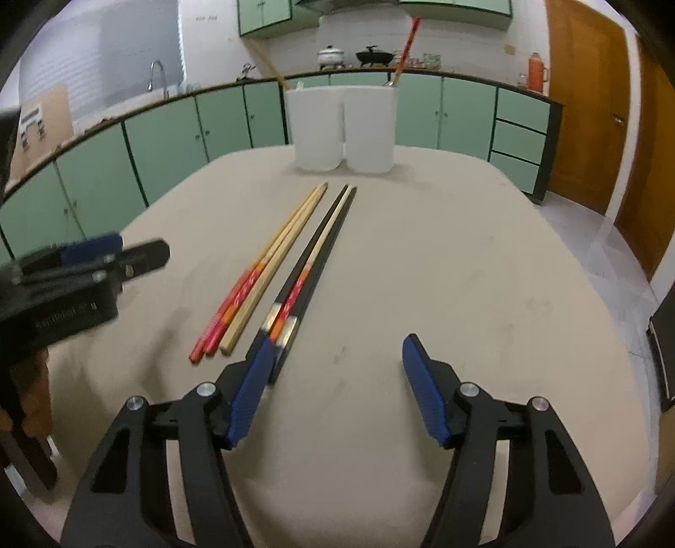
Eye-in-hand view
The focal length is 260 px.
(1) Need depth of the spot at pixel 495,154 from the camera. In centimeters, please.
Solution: 136.9 centimeters
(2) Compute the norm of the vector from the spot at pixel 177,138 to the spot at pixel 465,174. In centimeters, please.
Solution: 155.1 centimeters
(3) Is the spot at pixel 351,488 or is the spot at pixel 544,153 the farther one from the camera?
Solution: the spot at pixel 544,153
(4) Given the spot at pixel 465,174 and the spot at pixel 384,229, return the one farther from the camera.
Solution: the spot at pixel 465,174
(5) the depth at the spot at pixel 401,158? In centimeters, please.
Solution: 39.4 centimeters
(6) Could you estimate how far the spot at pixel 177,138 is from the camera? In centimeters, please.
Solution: 114.9 centimeters
